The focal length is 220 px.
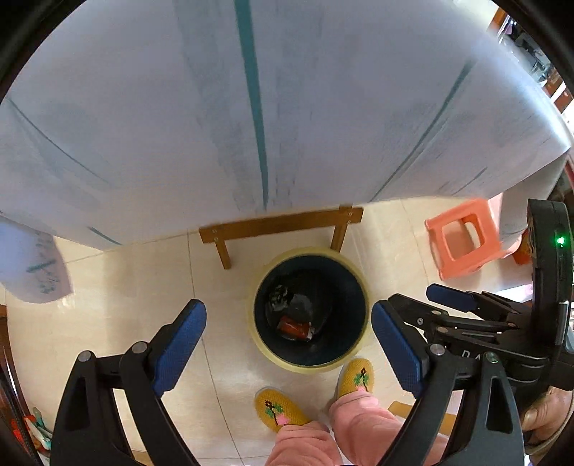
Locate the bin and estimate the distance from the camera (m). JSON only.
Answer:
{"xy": [258, 344], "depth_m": 0.350}

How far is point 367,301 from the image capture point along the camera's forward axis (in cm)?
39.3

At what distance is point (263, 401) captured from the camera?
0.485 meters

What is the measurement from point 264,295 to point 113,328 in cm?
54.4

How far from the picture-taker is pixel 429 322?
0.112 metres

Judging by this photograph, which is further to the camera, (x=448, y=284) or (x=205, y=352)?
(x=448, y=284)

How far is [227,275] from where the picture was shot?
627 mm

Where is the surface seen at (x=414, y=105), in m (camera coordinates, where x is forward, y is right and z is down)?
(0.074, 0.059, -0.063)

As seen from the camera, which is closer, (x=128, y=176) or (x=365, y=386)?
(x=128, y=176)

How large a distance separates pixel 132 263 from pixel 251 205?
668 mm

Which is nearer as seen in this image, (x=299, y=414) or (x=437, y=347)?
(x=437, y=347)

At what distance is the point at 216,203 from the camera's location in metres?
0.135

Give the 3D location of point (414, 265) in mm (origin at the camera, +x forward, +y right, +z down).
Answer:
(684, 454, 79)

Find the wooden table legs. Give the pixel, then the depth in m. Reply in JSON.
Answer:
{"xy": [280, 224], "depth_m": 0.517}

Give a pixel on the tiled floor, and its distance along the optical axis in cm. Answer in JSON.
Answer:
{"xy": [126, 287], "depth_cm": 57.4}

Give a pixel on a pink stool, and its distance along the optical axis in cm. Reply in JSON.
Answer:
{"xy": [466, 238], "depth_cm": 74.1}

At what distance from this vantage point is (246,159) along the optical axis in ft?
0.330

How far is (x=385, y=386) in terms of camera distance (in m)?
0.547

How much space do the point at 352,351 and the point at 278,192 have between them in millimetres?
341

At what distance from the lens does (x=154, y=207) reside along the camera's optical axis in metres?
0.120

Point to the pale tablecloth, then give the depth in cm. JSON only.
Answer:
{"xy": [251, 108], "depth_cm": 7.1}

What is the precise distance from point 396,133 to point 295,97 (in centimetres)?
5.8
